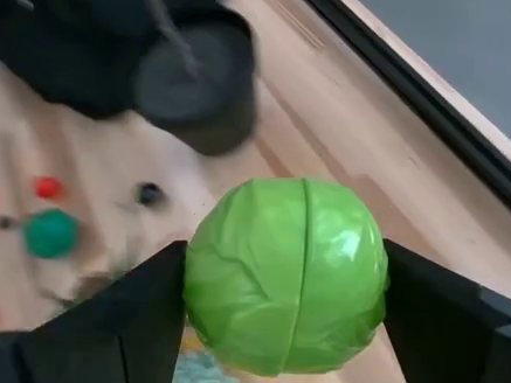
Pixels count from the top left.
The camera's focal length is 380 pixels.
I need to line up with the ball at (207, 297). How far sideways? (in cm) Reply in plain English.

Measured sideways from the fingers, the position of the ball is 2.0 cm left.

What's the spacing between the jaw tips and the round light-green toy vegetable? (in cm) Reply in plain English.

The gap between the jaw tips and the round light-green toy vegetable is about 2.6 cm.

